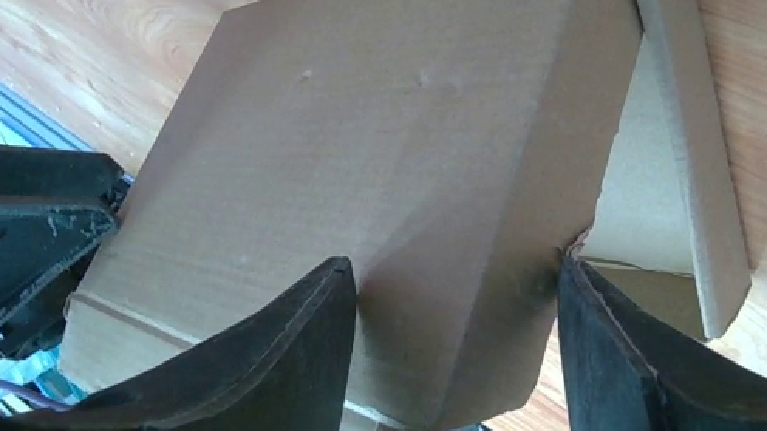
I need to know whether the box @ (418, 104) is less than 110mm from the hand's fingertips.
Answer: yes
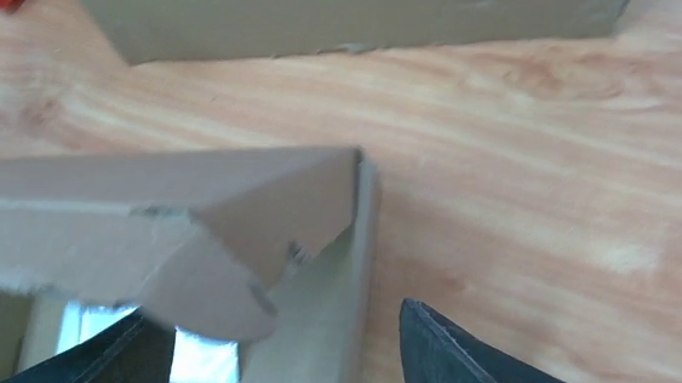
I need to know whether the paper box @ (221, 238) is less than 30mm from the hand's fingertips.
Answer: no
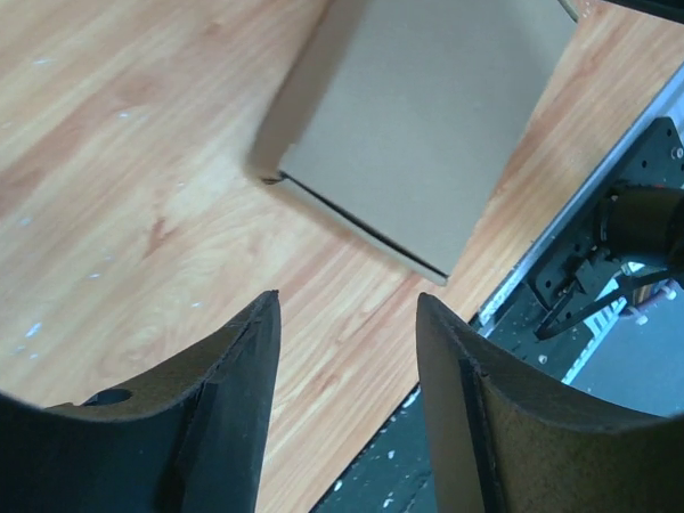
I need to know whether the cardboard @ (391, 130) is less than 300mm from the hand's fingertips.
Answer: yes
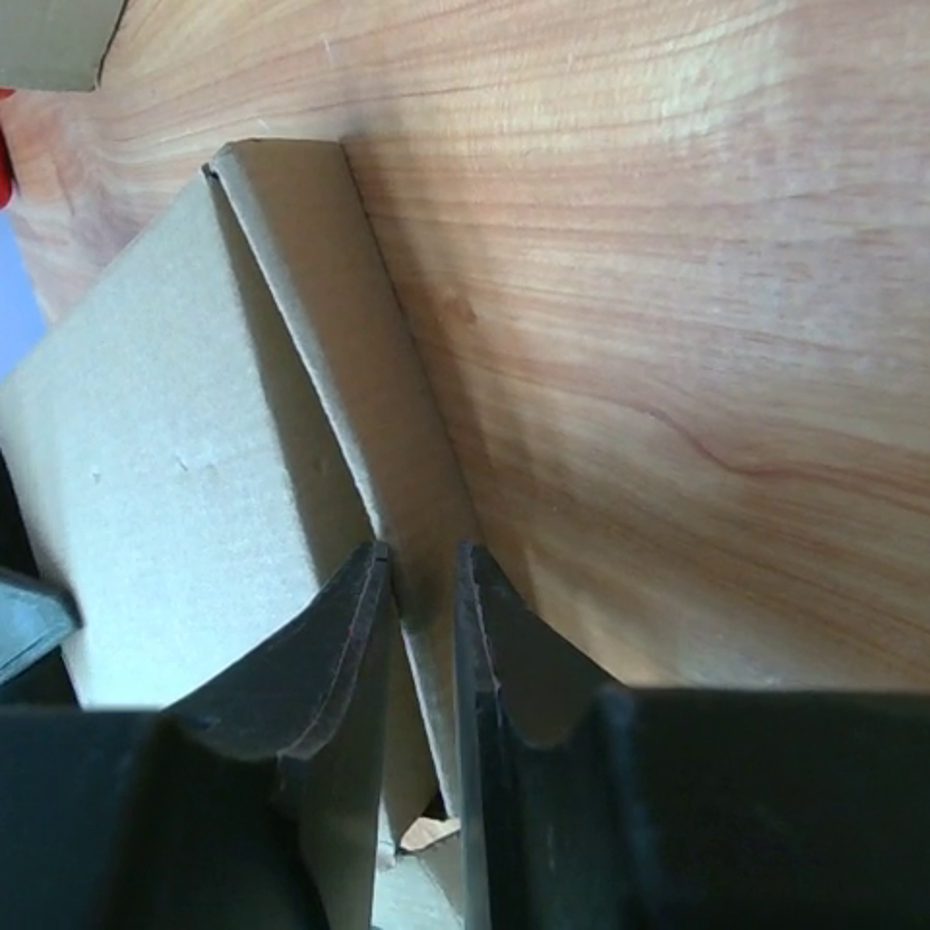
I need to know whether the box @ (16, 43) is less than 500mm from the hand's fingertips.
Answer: yes
